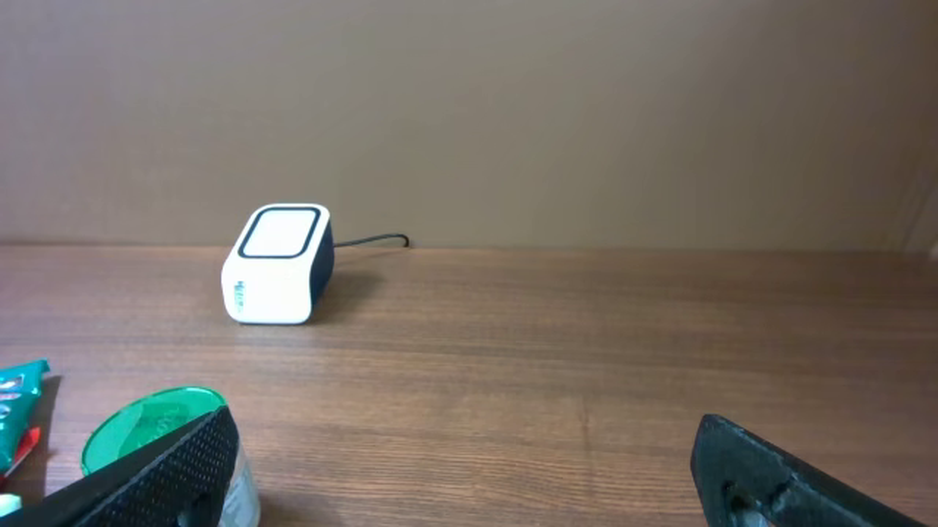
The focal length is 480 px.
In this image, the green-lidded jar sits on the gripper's left.
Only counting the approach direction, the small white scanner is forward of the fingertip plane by 35.7 centimeters.
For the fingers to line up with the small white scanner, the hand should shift 18.4 centimeters to the left.
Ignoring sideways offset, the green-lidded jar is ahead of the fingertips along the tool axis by 12.2 centimeters.
